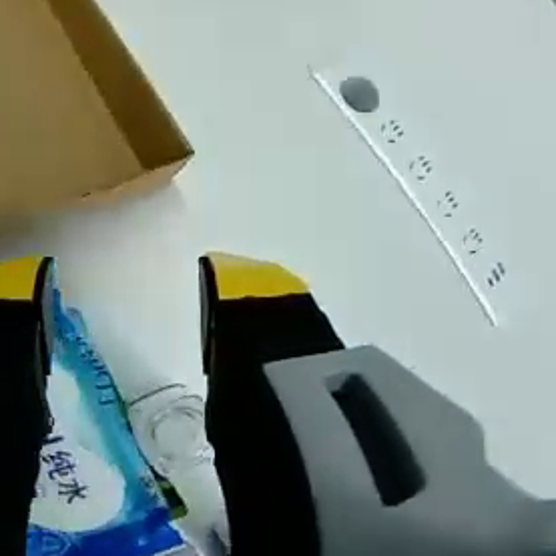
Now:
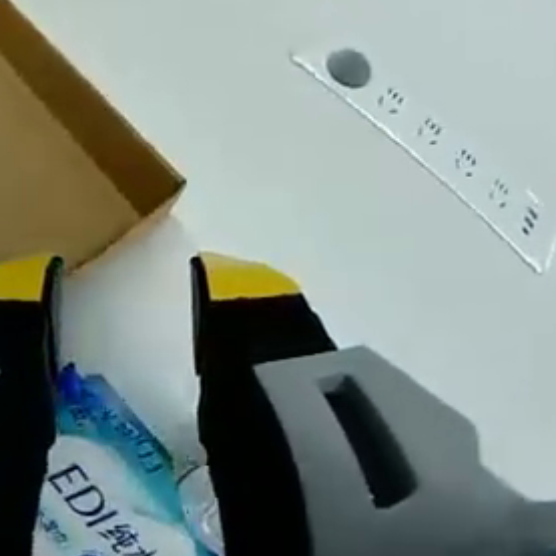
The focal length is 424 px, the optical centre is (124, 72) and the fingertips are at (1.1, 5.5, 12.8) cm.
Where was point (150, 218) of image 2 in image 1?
[152, 174]
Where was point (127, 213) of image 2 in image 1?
[132, 166]
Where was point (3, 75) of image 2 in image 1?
[50, 29]
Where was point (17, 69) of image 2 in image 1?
[64, 27]
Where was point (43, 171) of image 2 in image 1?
[68, 118]
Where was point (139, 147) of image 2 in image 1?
[159, 114]
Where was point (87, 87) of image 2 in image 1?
[124, 54]
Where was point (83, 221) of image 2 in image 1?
[96, 163]
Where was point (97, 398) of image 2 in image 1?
[71, 324]
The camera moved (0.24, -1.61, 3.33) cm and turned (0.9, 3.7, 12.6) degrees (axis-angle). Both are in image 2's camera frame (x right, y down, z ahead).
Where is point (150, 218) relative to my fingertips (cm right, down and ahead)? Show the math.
In image 1: (152, 174)
Lens distortion: too large to triangulate
Depth by eye ~ 20.9 cm
Right of the camera ~ 1.4 cm
Down from the camera ~ 7.5 cm
From the fingertips = (right, down, depth) - fingertips = (1.4, 7.5, 20.9) - (1.1, 5.5, 12.8) = (0.3, 2.0, 8.1) cm
Between the fingers? no
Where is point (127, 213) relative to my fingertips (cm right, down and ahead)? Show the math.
In image 1: (132, 166)
Lens distortion: too large to triangulate
Depth by eye ~ 24.1 cm
Right of the camera ~ 0.2 cm
Down from the camera ~ 8.3 cm
From the fingertips = (right, down, depth) - fingertips = (0.2, 8.3, 24.1) - (1.1, 5.5, 12.8) = (-0.9, 2.8, 11.3) cm
Between the fingers? no
